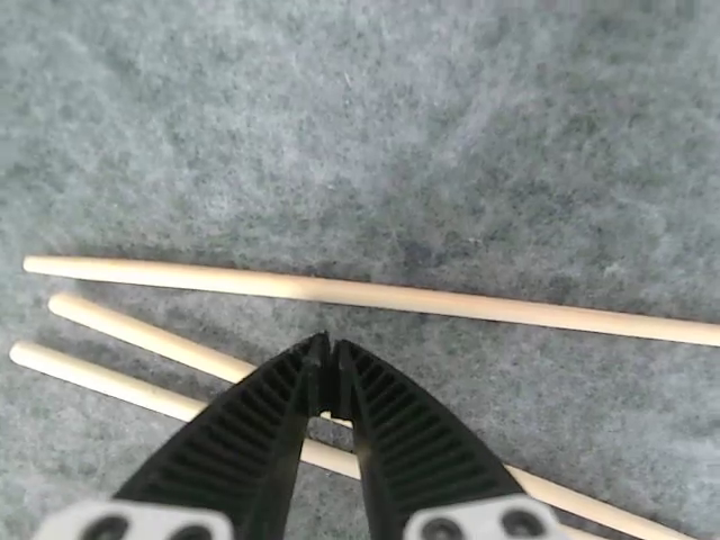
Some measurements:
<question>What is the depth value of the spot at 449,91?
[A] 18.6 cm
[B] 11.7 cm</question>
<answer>B</answer>
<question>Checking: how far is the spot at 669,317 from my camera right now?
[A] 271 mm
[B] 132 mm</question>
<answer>B</answer>
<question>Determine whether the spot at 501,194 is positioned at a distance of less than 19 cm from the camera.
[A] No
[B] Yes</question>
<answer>B</answer>
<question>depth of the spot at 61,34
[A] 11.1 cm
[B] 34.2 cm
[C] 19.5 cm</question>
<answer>A</answer>
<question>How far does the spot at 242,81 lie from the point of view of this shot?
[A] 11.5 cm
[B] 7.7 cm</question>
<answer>A</answer>
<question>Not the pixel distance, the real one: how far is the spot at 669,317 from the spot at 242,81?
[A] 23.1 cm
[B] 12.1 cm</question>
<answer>B</answer>
